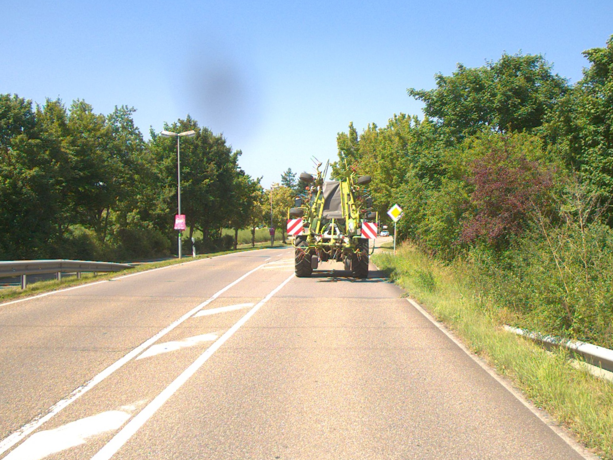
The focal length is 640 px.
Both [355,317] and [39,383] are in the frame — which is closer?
[39,383]

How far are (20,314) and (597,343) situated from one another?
9338 millimetres

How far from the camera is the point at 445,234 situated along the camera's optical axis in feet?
70.1

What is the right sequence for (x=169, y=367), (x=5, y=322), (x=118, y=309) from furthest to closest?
(x=118, y=309) > (x=5, y=322) > (x=169, y=367)

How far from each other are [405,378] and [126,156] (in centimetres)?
3839

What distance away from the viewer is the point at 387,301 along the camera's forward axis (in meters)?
13.2

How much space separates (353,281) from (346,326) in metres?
8.56

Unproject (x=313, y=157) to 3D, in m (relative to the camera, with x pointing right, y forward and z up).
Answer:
(0.19, 18.10, 1.97)

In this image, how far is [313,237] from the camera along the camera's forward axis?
17844mm

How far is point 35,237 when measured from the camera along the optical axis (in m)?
28.2

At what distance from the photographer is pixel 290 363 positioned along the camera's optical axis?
709 cm

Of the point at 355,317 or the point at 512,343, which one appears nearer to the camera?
the point at 512,343

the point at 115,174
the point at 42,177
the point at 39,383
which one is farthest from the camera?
the point at 115,174

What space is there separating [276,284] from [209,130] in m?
40.5

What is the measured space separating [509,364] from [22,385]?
496cm

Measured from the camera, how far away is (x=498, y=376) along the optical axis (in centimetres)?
666

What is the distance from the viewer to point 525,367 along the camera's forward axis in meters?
6.32

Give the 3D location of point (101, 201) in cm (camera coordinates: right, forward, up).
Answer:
(-1168, 3693, 157)

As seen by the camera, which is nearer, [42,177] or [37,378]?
[37,378]

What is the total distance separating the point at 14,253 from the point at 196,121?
31.8m

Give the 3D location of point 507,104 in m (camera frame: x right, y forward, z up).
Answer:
(8.51, 26.59, 5.05)

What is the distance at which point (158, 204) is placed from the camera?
159 feet

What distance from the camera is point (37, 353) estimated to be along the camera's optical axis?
7898mm
